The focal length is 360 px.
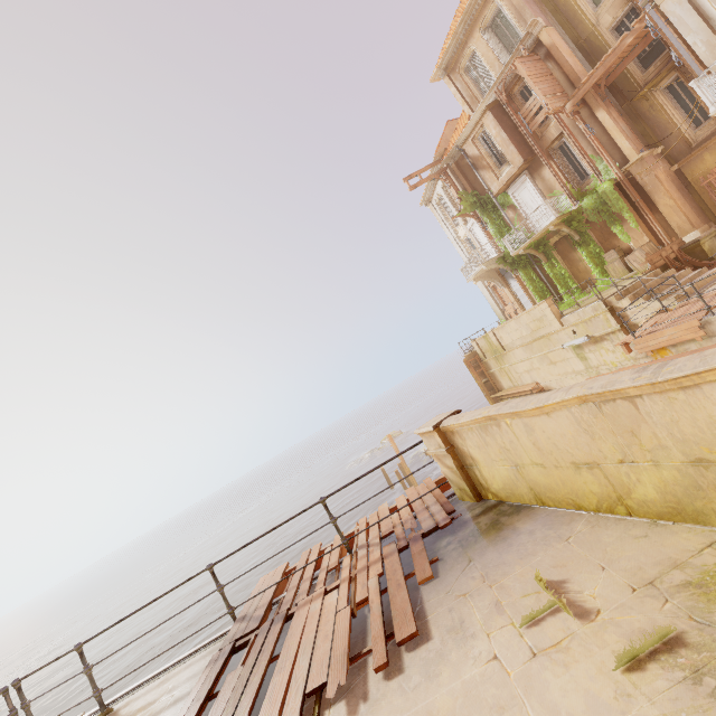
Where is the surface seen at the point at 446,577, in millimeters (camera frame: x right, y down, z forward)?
(913, 2256, 3674)

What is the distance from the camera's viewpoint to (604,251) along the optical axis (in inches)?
763

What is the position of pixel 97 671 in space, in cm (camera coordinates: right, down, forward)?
(-2566, 3095, 3531)

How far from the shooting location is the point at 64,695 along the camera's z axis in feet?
112

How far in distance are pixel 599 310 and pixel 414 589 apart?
15369 millimetres

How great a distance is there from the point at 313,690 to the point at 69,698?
48019 mm

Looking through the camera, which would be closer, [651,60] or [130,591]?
[651,60]

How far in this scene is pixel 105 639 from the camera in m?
46.7

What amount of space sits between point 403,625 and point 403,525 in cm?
238

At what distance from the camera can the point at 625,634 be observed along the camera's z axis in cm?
214

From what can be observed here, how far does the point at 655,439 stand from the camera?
101 inches

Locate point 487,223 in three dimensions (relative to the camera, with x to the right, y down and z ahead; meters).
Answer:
(8.87, -9.26, 24.58)

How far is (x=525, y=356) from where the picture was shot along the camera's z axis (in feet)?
67.4

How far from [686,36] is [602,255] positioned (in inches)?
377

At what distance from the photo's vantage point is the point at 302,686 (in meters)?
3.12

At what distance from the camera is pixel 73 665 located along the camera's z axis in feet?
142

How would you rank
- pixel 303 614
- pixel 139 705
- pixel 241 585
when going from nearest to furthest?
1. pixel 303 614
2. pixel 139 705
3. pixel 241 585

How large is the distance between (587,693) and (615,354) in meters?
16.5

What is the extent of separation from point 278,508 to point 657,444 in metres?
76.9

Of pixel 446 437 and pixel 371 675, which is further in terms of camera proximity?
pixel 446 437

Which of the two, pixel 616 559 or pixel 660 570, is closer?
pixel 660 570

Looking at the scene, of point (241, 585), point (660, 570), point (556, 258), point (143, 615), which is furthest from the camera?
point (143, 615)

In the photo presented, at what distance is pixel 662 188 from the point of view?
16000 mm
